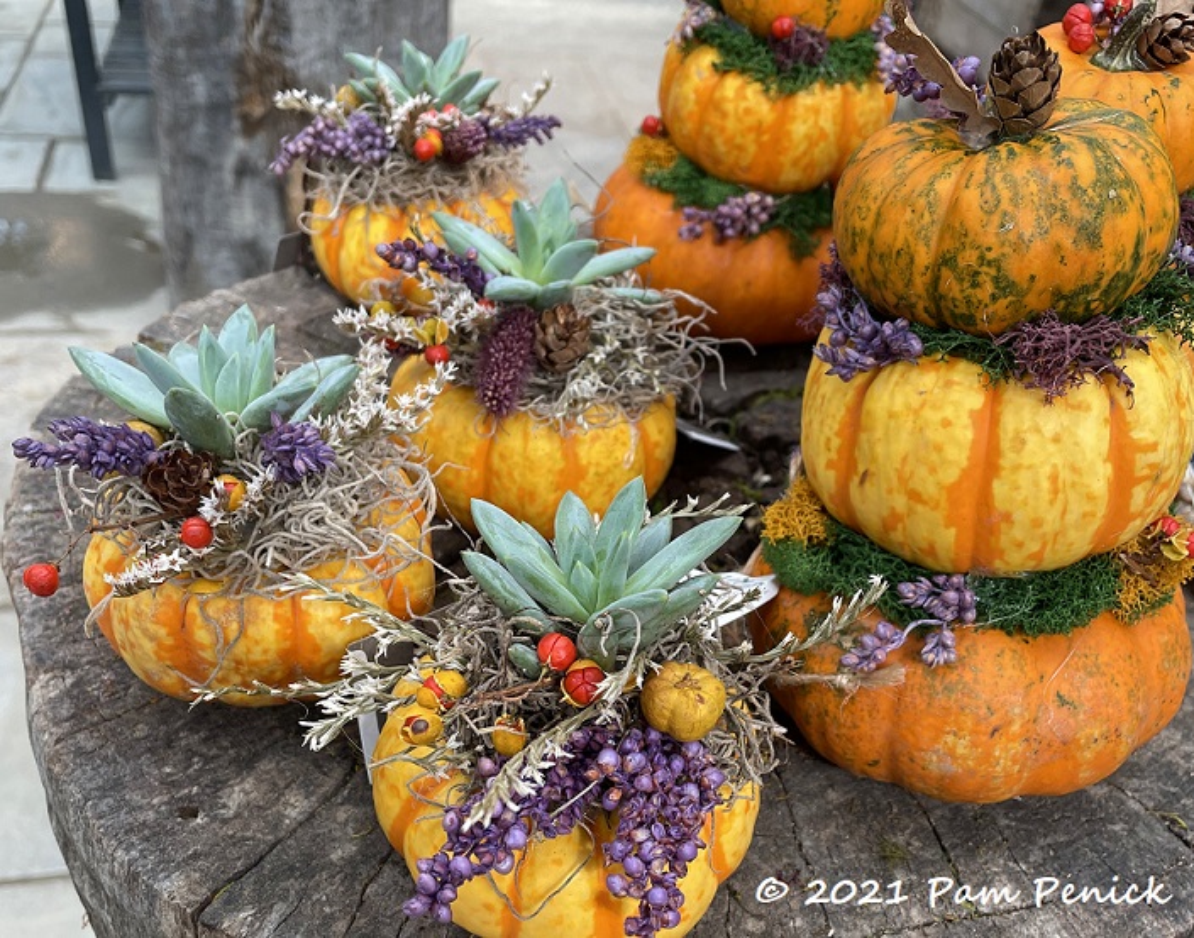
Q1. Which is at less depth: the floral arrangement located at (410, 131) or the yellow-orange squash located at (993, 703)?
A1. The yellow-orange squash

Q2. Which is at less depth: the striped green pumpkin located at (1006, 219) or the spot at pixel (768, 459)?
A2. The striped green pumpkin located at (1006, 219)

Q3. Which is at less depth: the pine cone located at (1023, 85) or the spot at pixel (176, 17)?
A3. The pine cone located at (1023, 85)

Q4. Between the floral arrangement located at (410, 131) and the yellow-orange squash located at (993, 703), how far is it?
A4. 42.4 cm

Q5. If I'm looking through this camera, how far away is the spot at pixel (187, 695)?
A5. 71.5 cm

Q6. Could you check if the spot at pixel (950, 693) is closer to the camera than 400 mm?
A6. No

